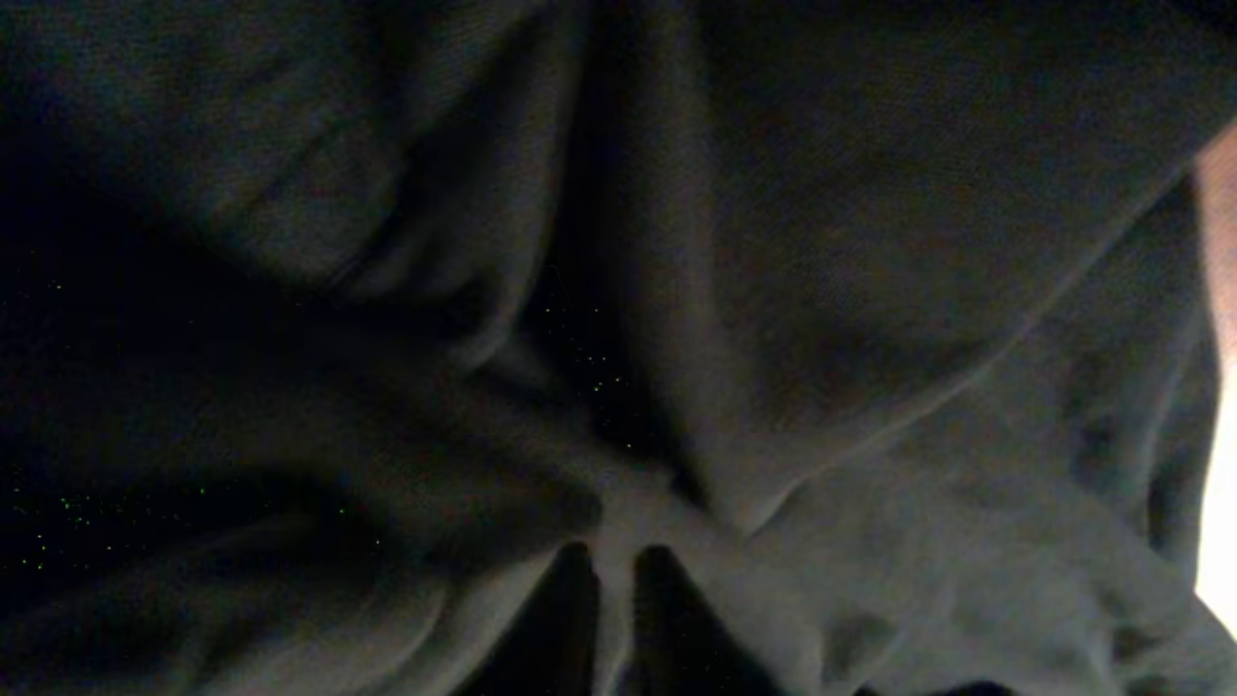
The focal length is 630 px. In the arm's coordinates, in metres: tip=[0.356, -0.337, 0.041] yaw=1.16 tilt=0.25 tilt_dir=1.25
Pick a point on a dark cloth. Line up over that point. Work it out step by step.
Dark cloth: at (832, 205)
Where the gripper would land: (578, 477)
Error right in the picture ≈ 0.044 m
Error up in the picture ≈ 0.050 m
Picture right, in the arm's axes = (cos(yaw), sin(yaw)) = (cos(1.16), sin(1.16)) = (0.399, 0.917)
Picture up, in the arm's axes = (-sin(yaw), cos(yaw)) = (-0.917, 0.399)
Move = error right · picture right + error up · picture up = 0.044 · (0.399, 0.917) + 0.050 · (-0.917, 0.399) = (-0.028, 0.060) m
New position = tip + move = (0.356, -0.337) + (-0.028, 0.060) = (0.328, -0.277) m
Length of the move = √((-0.028)² + 0.060²) = 0.066 m
Lined up already (within 0.02 m)? 0.066 ≥ 0.02, so no
